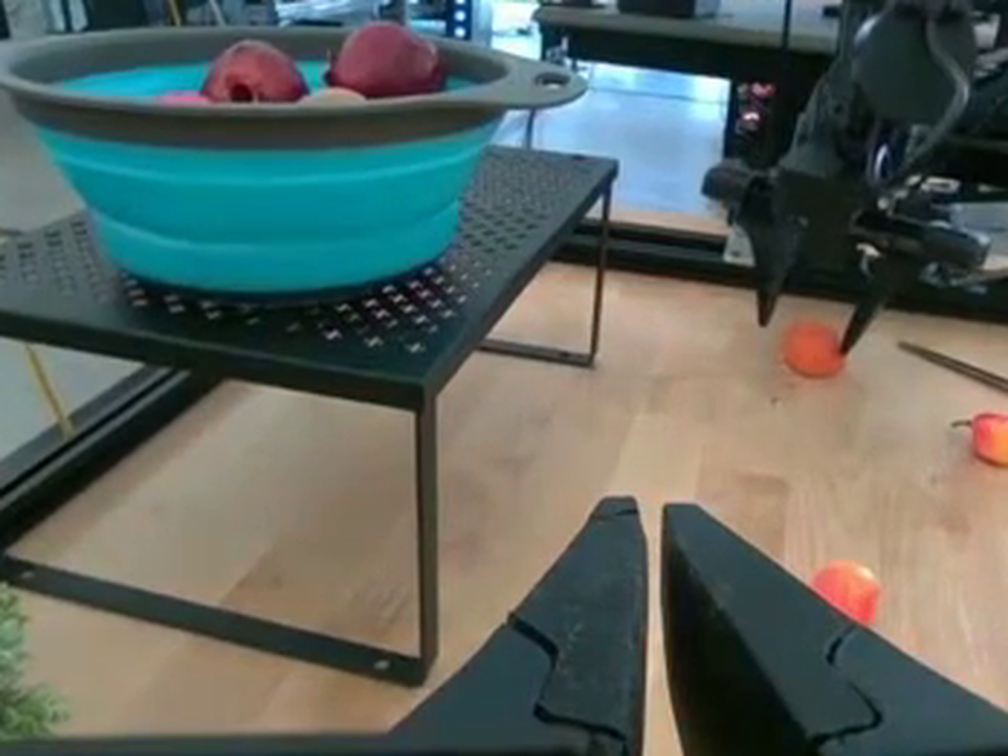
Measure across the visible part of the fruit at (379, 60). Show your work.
True size ≈ 4.7 cm
Edge pixels: (331, 60), (441, 60)
Size in pixels = 441 − 331 = 110 px
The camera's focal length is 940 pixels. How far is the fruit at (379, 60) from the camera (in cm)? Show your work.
Depth = focal length × true size / size in pixels = 940 × 4.7 / 110 = 40.2 cm
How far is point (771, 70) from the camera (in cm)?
111.4
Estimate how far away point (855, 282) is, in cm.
75.3
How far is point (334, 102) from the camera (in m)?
0.288
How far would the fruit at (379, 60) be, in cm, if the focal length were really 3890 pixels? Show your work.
Depth = focal length × true size / size in pixels = 3890 × 4.7 / 110 = 166.2 cm
